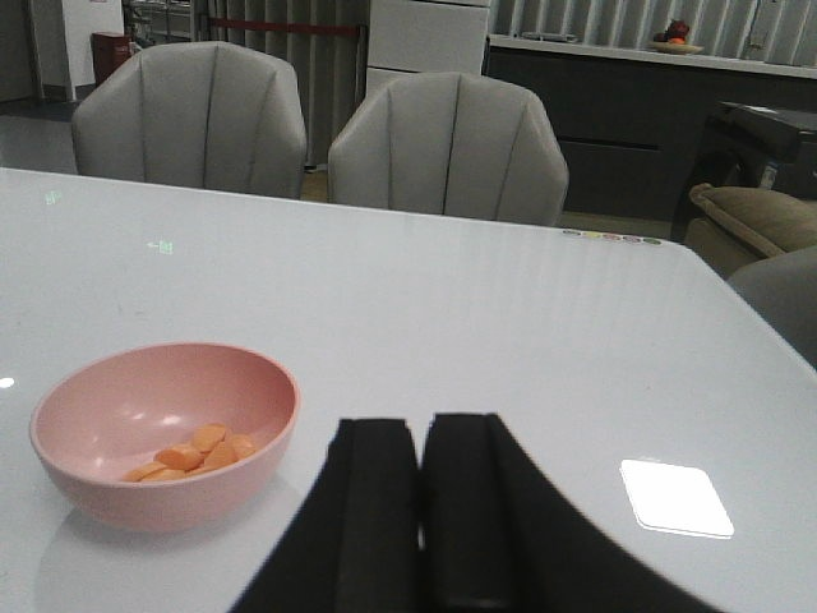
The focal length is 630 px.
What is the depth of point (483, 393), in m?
0.486
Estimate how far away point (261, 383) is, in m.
0.399
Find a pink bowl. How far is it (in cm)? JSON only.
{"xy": [137, 402], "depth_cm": 38.9}
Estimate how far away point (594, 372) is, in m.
0.530
